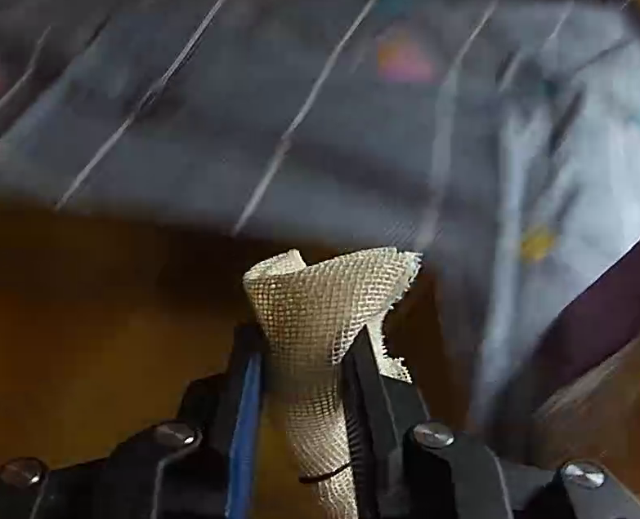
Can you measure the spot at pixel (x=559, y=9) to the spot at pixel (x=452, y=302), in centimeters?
The Euclidean distance from the spot at pixel (x=559, y=9) to the spot at pixel (x=452, y=302) measures 43.6 cm.

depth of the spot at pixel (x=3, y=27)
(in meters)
The z-distance from the camera to the spot at pixel (x=3, y=27) is 0.319 m.

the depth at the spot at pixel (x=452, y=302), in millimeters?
From where the picture was taken, the spot at pixel (x=452, y=302) is about 287 mm away.

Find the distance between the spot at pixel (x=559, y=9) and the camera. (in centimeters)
The spot at pixel (x=559, y=9) has a depth from the camera of 49.6 cm.

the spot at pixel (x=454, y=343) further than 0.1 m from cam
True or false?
true

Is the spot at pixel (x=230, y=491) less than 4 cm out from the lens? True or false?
false

